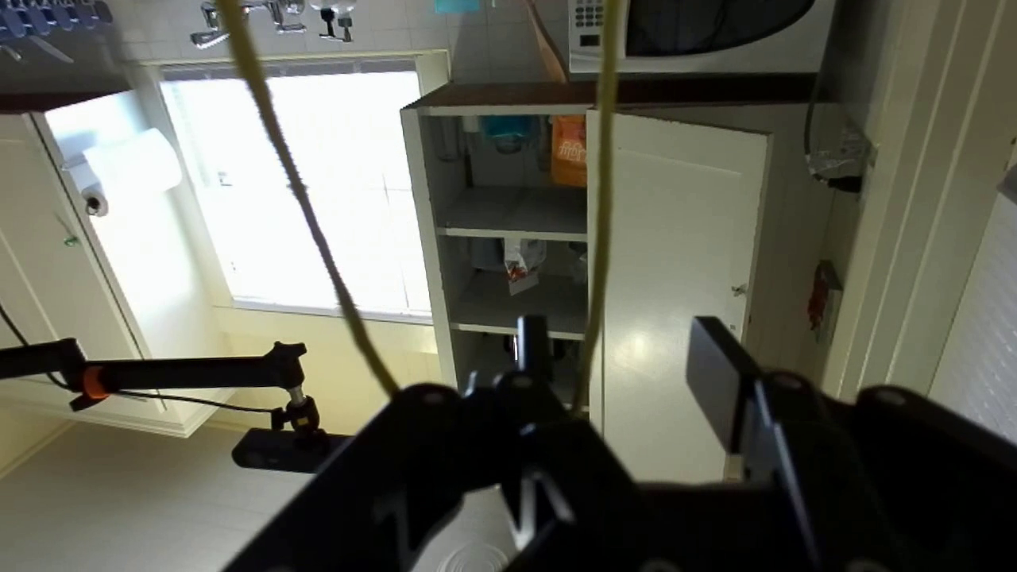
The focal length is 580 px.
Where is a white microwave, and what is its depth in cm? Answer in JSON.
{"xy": [683, 36], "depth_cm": 106.0}
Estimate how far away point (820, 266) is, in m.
1.200
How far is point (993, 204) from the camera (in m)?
0.760
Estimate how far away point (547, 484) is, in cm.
9.4
